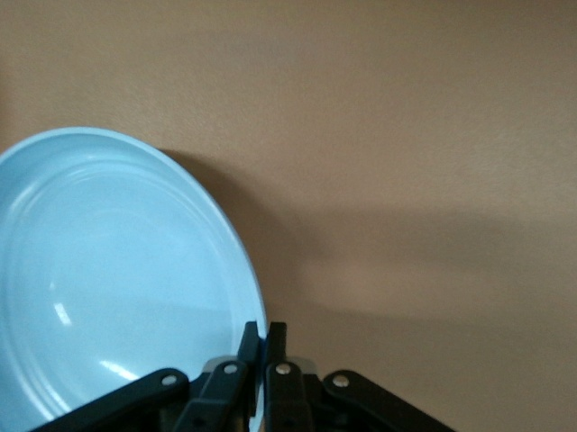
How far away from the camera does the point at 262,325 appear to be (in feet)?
0.494

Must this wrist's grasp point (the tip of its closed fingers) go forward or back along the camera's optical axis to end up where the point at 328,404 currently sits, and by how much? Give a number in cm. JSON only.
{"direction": "back", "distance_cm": 5.6}

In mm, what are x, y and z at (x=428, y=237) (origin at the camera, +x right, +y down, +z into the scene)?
(78, 11, 196)

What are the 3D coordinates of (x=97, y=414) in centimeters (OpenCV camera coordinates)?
(-5.3, 5.4, 9.5)

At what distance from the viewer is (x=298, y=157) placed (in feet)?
0.641

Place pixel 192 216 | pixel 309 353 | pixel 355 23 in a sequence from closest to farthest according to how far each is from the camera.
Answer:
1. pixel 192 216
2. pixel 355 23
3. pixel 309 353

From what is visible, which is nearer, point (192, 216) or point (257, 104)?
point (192, 216)

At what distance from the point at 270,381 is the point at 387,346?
0.115 metres

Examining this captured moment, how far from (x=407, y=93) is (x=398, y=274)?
101mm

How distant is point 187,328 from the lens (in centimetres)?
17.6

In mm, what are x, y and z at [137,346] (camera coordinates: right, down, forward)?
(-81, 69, 184)

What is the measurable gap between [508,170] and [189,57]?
0.187 metres

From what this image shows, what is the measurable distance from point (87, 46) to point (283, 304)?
185 millimetres

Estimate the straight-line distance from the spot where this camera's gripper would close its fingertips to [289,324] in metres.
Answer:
0.043

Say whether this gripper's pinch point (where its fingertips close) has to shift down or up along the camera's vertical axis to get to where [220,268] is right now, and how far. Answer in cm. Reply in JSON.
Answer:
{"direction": "up", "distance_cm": 3.5}

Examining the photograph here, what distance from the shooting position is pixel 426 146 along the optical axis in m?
0.191

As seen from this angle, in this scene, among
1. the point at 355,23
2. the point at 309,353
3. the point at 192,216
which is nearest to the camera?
the point at 192,216

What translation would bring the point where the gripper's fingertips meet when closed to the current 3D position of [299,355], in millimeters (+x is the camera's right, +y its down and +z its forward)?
(16, 22, 44)

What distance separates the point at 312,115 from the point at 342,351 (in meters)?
0.138

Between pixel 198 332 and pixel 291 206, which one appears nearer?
pixel 198 332

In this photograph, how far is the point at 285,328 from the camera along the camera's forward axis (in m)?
0.153

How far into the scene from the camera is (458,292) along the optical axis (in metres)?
0.198

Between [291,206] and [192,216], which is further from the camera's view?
[291,206]

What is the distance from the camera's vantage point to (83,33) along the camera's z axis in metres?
0.195

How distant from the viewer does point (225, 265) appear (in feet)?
0.537

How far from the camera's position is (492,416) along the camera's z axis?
20.5cm

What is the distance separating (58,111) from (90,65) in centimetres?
3.3
